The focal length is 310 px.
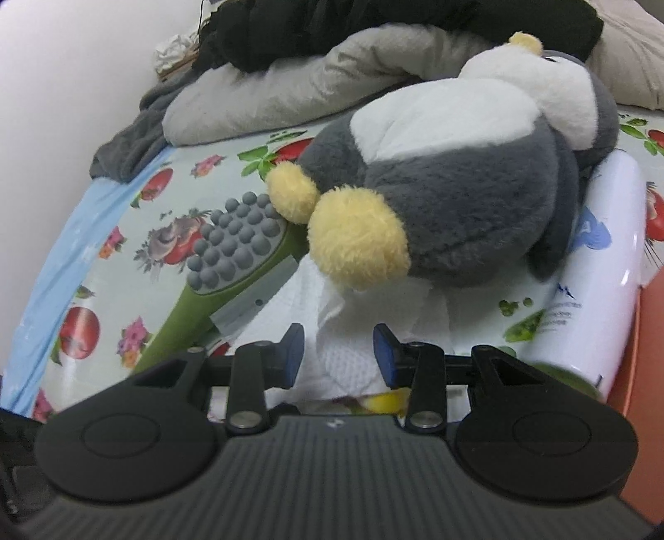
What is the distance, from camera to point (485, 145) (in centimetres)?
13.1

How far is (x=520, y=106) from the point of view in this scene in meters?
0.153

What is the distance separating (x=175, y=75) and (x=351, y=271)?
986 mm

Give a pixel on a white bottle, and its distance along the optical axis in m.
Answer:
[598,290], 0.121 m

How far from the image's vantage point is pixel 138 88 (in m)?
1.193

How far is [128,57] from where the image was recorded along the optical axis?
1.061m

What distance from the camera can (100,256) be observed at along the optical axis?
0.336 m

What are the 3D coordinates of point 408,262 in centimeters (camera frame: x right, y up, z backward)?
(3.1, -0.1, -13.0)

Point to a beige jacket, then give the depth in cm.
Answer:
(265,99), 39.3 cm

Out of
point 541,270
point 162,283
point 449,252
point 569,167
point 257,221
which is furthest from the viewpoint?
point 162,283

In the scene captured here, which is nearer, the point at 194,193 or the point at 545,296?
the point at 545,296

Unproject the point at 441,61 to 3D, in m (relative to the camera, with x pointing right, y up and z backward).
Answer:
(0.123, 0.231, -0.292)

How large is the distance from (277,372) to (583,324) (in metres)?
0.146

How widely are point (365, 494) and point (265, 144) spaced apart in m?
0.411

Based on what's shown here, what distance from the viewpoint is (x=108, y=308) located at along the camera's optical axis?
0.303 m

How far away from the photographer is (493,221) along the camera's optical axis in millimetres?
129

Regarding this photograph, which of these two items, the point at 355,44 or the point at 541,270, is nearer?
the point at 541,270

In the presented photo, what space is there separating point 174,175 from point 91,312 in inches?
9.45

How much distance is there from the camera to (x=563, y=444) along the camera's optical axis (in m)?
0.043
